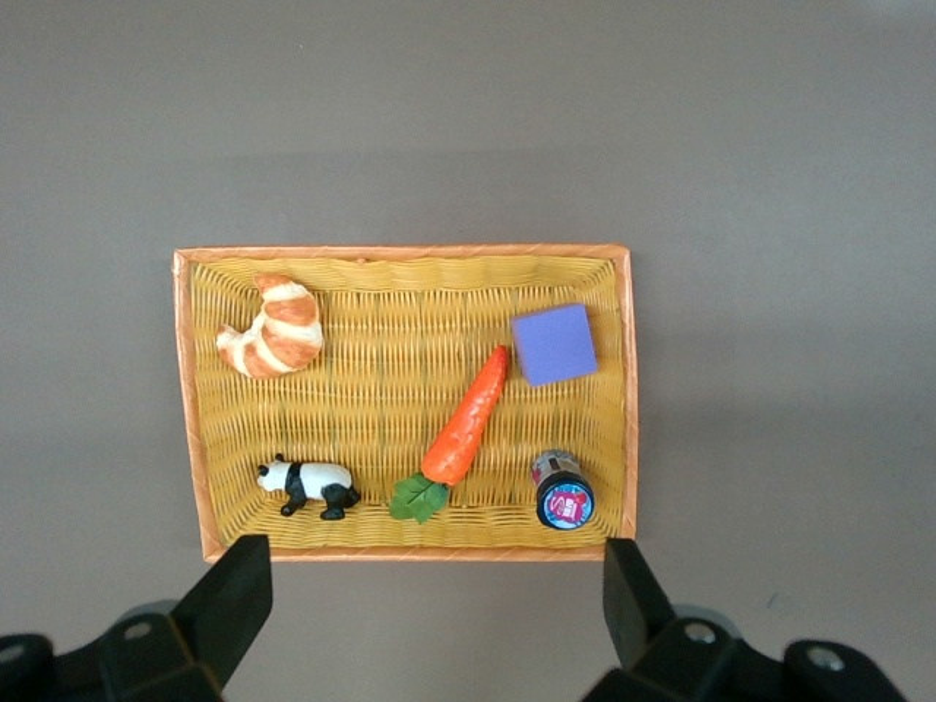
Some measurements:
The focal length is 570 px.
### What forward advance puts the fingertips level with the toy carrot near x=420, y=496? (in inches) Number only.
14.1

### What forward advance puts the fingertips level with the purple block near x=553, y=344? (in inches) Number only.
12.9

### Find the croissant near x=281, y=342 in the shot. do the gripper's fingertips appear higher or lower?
lower

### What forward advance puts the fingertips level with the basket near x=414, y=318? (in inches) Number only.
15.4

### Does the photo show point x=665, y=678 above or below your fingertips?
below

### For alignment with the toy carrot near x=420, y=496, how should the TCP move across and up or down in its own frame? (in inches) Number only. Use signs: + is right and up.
[-1.5, -3.9]

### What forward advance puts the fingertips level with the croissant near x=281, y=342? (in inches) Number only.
13.4

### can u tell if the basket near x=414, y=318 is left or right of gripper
left

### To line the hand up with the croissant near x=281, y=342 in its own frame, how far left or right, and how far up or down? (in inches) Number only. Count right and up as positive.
[-6.3, 1.8]

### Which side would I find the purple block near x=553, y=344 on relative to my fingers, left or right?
right

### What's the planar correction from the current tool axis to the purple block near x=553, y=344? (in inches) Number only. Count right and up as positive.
[3.1, 1.8]

